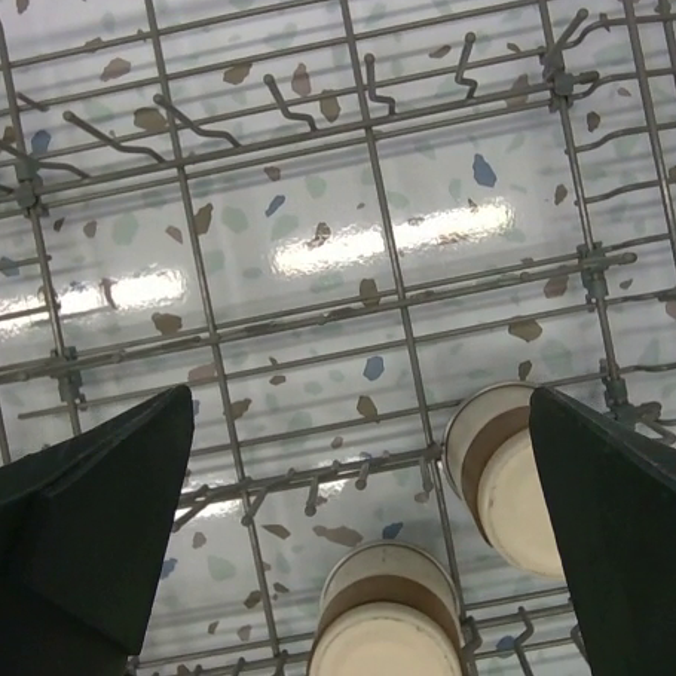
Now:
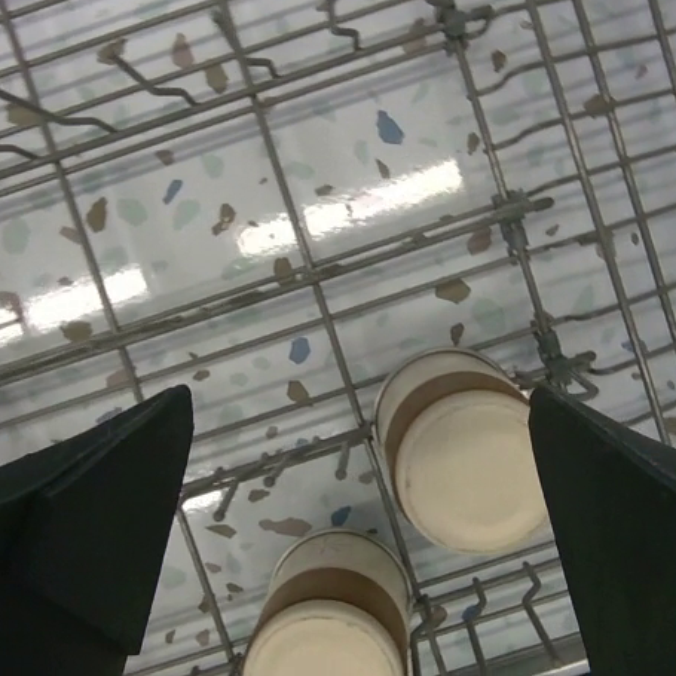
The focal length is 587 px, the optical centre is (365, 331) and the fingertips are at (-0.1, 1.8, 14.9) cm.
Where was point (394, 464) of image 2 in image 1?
[477, 483]
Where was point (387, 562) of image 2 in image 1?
[441, 577]
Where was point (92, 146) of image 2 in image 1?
[214, 157]
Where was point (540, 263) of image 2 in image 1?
[613, 314]
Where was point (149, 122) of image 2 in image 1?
[268, 141]
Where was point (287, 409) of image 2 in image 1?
[354, 422]
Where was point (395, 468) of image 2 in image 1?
[479, 488]
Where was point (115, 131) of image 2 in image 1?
[238, 145]
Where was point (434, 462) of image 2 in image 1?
[517, 486]
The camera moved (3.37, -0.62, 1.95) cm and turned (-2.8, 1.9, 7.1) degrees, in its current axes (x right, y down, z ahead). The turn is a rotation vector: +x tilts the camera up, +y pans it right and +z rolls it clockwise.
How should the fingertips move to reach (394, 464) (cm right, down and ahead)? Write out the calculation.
Match in image 1: (477, 483)
Lens distortion: small
Without the rotation = (477, 483) rotated by (2.8, -1.9, -7.1) degrees = (472, 438)
Parallax in x = 472 - 394 = 78 px
Pixels from centre = 472 - 365 = 107 px
Depth = (focal length * move right - pixels from centre * move ahead) / parallax = (587 * 3.37 - 107 * 1.95) / 78 = (1978.19 - 208.65) / 78 = 1769.54 / 78 = 22.7 cm
Right of the camera = (x - centre x) * depth / focal length = (394 - 365) * 22.7 / 587 = 1.1 cm
Down from the camera = (y - centre y) * depth / focal length = (464 - 331) * 22.7 / 587 = 5.1 cm
Offset = (right, down, depth) - fingertips = (1.1, 5.1, 22.7) - (-0.1, 1.8, 14.9) = (1.2, 3.3, 7.8) cm
Would the fingertips close on that exact spot? no
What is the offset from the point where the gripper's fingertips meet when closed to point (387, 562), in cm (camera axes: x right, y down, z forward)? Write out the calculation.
Match in image 1: (441, 577)
Lens distortion: small
Without the rotation = (441, 577) rotated by (2.8, -1.9, -7.1) degrees = (447, 533)
Parallax in x = 447 - 387 = 60 px
Pixels from centre = 447 - 365 = 82 px
Depth = (focal length * move right - pixels from centre * move ahead) / parallax = (587 * 3.37 - 82 * 1.95) / 60 = (1978.19 - 159.9) / 60 = 1818.29 / 60 = 30.3 cm
Right of the camera = (x - centre x) * depth / focal length = (387 - 365) * 30.3 / 587 = 1.1 cm
Down from the camera = (y - centre y) * depth / focal length = (562 - 331) * 30.3 / 587 = 11.9 cm
Offset = (right, down, depth) - fingertips = (1.1, 11.9, 30.3) - (-0.1, 1.8, 14.9) = (1.2, 10.1, 15.4) cm
Would the fingertips close on that exact spot? no
